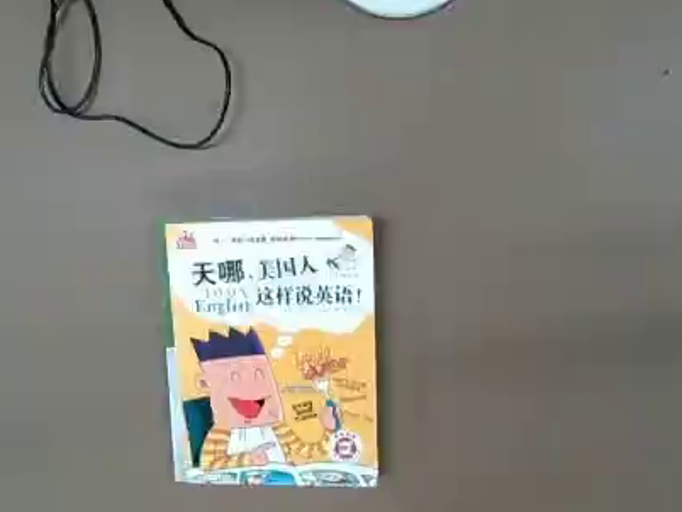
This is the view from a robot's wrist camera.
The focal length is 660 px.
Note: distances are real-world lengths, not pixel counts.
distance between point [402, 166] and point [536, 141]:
11 cm.
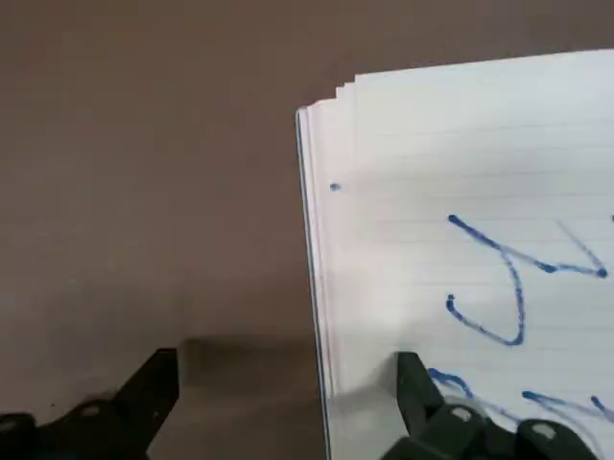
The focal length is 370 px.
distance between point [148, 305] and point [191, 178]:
6 cm.
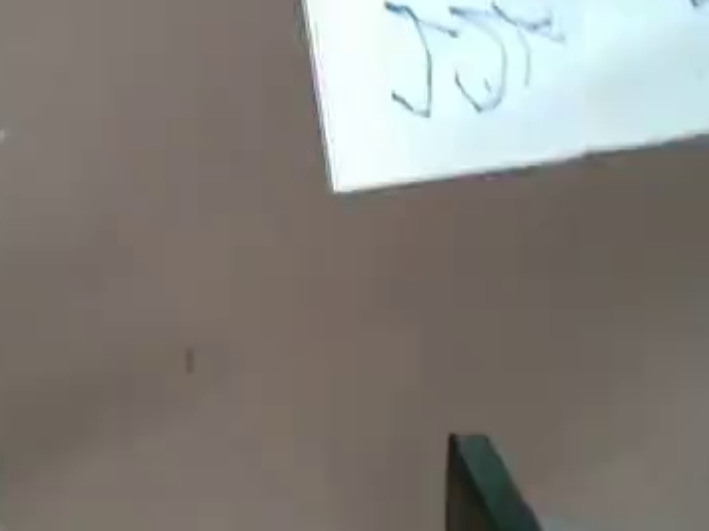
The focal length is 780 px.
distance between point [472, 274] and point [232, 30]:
20 cm.
